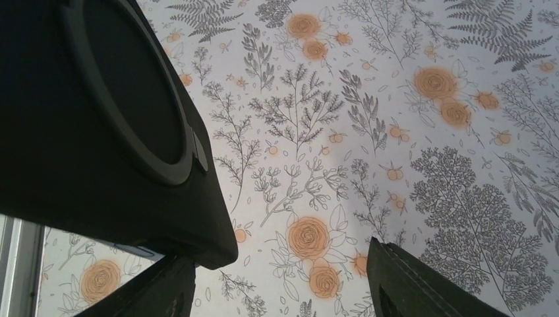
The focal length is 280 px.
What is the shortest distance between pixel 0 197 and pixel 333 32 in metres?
0.369

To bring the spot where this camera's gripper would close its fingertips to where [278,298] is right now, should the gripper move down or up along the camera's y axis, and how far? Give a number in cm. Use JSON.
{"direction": "down", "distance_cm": 8.9}

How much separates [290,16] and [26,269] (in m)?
0.406

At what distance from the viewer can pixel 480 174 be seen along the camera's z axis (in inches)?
10.84

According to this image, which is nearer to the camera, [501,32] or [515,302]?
[515,302]

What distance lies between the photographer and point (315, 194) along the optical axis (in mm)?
282

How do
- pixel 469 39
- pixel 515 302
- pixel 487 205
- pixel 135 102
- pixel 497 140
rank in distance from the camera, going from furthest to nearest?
pixel 469 39 → pixel 497 140 → pixel 487 205 → pixel 515 302 → pixel 135 102

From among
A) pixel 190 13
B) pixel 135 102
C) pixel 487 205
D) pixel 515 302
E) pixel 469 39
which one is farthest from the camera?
pixel 190 13

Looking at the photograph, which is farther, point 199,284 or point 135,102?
point 199,284

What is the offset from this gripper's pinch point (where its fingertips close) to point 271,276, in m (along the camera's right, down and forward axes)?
(-0.010, 0.071, 0.163)

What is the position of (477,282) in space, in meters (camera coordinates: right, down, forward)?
(0.171, 0.105, 0.243)

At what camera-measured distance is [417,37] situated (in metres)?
0.338

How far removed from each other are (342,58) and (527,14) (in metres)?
0.229

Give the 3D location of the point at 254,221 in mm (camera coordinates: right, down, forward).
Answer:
(-25, 59, 277)

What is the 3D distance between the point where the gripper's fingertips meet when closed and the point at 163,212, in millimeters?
46

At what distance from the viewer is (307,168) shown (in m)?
0.292

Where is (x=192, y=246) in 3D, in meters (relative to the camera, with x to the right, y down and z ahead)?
(-0.027, 0.026, 0.086)

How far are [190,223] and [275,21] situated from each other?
1.133ft

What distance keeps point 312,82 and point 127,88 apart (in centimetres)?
28.0

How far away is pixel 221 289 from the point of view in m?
0.258

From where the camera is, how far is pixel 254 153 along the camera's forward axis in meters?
0.303

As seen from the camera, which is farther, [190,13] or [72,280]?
[190,13]

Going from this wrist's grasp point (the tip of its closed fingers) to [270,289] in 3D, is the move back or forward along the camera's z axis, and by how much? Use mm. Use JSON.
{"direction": "forward", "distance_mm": 159}

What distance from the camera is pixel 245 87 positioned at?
33.3 centimetres

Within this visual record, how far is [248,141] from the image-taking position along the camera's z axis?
308 mm

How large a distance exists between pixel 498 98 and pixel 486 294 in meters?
0.200

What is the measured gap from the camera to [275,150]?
302 mm
